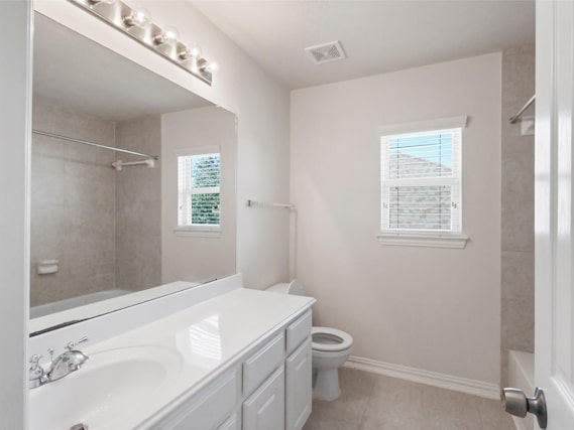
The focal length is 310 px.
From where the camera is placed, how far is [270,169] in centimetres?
259

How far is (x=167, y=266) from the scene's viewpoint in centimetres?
161

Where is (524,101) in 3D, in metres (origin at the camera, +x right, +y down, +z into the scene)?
(1.68, -0.81, 2.17)

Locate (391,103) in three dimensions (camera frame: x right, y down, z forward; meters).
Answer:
(0.88, -0.94, 2.56)

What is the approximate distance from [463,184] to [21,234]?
2.60 metres

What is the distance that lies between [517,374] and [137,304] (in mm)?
2350

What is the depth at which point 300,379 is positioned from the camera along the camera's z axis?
1.71 metres

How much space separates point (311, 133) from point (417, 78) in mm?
974

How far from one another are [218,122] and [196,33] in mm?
499

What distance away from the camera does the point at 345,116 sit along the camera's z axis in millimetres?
2716

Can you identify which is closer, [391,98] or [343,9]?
[343,9]

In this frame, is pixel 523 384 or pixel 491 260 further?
pixel 491 260

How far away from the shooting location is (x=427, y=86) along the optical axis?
8.01ft

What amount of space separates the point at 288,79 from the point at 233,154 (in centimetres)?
106

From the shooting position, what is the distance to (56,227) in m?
1.16

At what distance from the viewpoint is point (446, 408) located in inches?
83.8

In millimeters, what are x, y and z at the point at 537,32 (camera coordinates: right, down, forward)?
(562, -410, 685)

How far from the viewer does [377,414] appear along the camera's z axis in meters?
2.06

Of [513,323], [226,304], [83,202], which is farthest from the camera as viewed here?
[513,323]

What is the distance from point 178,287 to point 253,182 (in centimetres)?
100

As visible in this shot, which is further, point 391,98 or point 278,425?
point 391,98

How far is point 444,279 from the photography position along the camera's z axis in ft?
7.87

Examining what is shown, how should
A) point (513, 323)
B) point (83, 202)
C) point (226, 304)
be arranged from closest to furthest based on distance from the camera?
1. point (83, 202)
2. point (226, 304)
3. point (513, 323)
